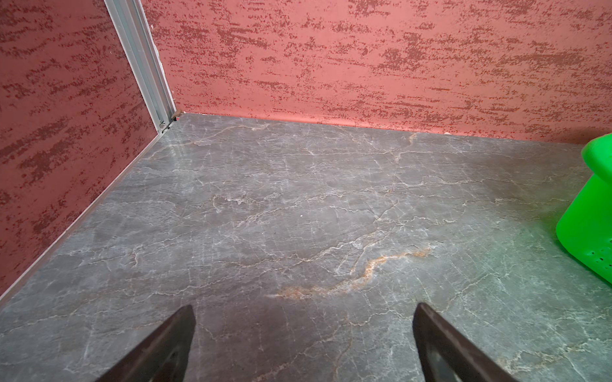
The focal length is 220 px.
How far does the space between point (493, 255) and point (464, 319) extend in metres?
0.089

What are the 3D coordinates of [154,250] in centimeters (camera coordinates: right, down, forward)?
(-15.0, 5.5, 21.6)

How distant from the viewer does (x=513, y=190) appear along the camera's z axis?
1.035 ft

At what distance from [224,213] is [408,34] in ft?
1.212

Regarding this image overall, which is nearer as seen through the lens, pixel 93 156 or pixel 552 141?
pixel 93 156

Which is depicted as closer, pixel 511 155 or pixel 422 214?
pixel 422 214

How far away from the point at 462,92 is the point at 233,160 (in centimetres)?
41.2

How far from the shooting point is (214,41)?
365mm

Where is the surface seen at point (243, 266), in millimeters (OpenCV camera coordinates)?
(-60, 68, 211)

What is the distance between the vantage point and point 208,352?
16.3 centimetres

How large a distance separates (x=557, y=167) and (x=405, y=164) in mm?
257

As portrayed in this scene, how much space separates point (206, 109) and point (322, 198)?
1.052 ft

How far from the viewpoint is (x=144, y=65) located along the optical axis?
369mm

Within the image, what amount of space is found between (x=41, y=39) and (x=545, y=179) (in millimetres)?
679

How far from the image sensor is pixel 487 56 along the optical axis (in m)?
0.360

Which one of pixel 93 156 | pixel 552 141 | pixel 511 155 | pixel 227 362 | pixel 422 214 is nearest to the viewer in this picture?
pixel 227 362

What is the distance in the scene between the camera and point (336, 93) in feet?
1.345

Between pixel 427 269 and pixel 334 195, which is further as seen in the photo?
pixel 334 195

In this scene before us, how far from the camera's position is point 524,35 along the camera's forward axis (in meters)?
0.339

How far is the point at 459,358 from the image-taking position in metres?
0.068

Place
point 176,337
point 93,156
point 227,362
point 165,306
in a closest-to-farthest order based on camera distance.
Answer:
point 176,337, point 227,362, point 165,306, point 93,156

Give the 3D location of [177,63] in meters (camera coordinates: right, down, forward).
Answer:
(-0.228, -0.211, 0.388)

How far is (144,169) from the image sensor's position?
0.297 metres
